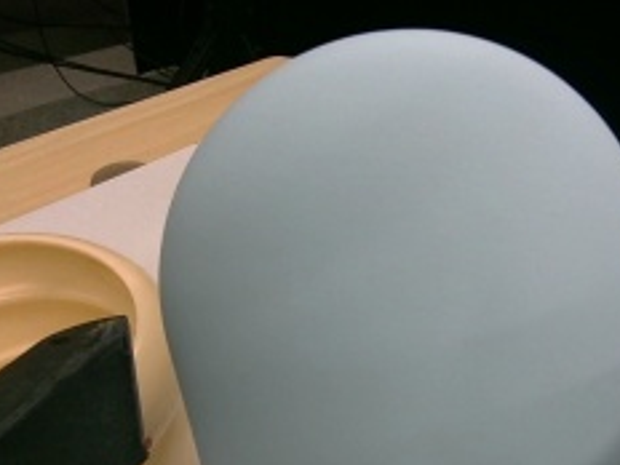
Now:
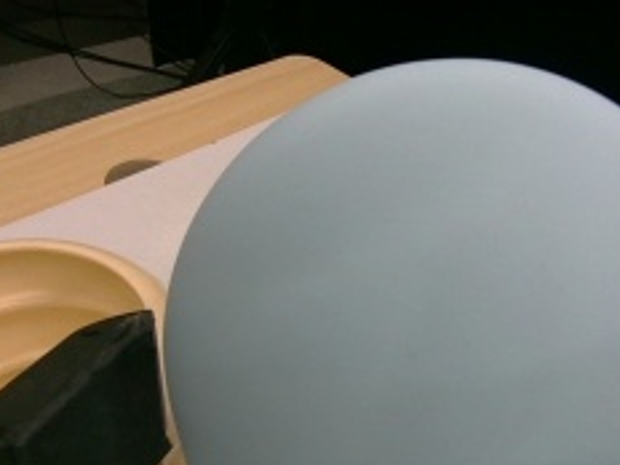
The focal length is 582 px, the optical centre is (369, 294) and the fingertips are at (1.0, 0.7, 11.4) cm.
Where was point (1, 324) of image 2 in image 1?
out of view
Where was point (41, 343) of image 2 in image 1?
[32, 336]
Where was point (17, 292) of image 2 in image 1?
[9, 285]
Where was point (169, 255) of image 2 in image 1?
[156, 252]
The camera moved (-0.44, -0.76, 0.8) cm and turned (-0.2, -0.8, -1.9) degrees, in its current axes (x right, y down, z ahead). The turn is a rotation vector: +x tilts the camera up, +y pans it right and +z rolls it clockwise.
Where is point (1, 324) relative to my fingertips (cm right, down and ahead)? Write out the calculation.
Match in image 1: out of view, so can't triangulate
Estimated depth ≈ 20.6 cm
Right of the camera = (x - centre x) × depth / focal length = (1 - 369) × 20.6 / 582 = -13.0 cm
Down from the camera = (y - centre y) × depth / focal length = (324 - 294) × 20.6 / 582 = 1.1 cm
From the fingertips = (right, down, depth) - fingertips = (-13.0, 1.1, 20.6) - (1.0, 0.7, 11.4) = (-14.0, 0.4, 9.2) cm
Between the fingers? no
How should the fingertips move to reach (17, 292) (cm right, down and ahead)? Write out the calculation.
Match in image 1: (9, 285)
Lens distortion: small
Corrected for the turn = (9, 285) rotated by (0.2, 0.8, 1.9) degrees = (21, 271)
Disparity in y = 271 - 292 = -21 px
Pixels from centre = 271 - 294 = -23 px
Depth = (focal length × move down - pixels from centre × move ahead) / disparity = (582 × (-0.76) - (-23) × 0.8) / (-21) = (-442.32 - (-18.4)) / (-21) = -423.92 / (-21) = 20.2 cm
Right of the camera = (x - centre x) × depth / focal length = (17 - 369) × 20.2 / 582 = -12.2 cm
Down from the camera = (y - centre y) × depth / focal length = (292 - 294) × 20.2 / 582 = -0.1 cm
From the fingertips = (right, down, depth) - fingertips = (-12.2, -0.1, 20.2) - (1.0, 0.7, 11.4) = (-13.2, -0.8, 8.8) cm
Between the fingers? no
